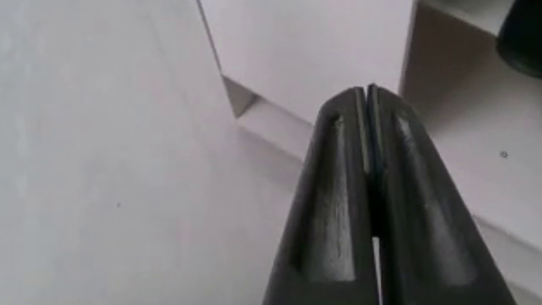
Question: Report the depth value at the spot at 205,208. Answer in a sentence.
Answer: It's 90.8 cm away.

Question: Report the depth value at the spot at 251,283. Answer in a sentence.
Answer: It's 84.7 cm away.

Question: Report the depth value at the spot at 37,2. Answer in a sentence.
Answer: It's 117.7 cm away.

